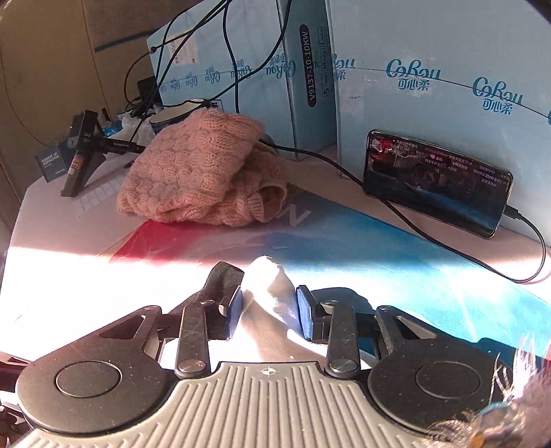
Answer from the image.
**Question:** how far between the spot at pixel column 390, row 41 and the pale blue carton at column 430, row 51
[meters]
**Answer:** 0.036 m

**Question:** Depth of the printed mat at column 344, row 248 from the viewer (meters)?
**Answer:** 0.215 m

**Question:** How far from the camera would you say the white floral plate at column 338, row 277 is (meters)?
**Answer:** The camera can't see the white floral plate from here.

